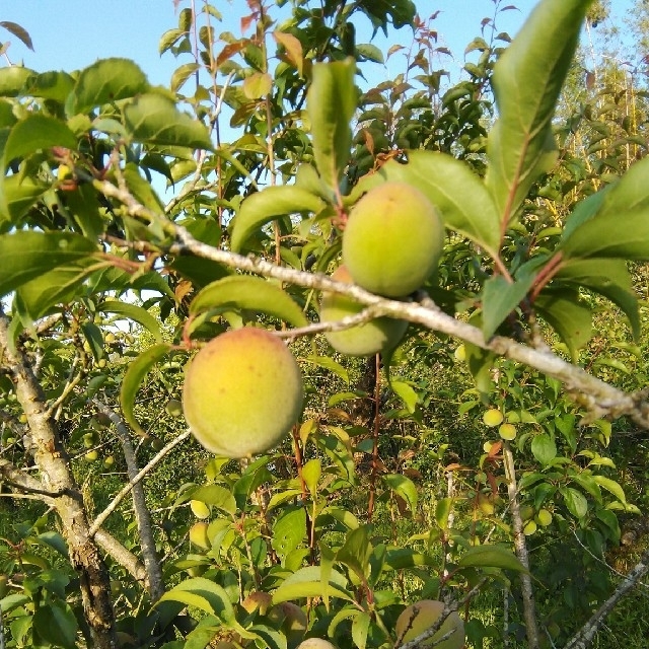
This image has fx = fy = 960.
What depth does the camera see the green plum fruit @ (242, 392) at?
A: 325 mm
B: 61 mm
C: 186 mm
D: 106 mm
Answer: A
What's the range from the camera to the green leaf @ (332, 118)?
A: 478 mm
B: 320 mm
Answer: B
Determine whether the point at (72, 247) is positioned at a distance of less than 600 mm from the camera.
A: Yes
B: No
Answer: A
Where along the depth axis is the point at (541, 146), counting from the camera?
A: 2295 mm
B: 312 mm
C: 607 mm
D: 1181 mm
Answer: B
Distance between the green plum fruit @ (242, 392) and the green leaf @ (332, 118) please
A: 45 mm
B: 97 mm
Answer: B
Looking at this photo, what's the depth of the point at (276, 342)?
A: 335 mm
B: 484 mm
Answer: A
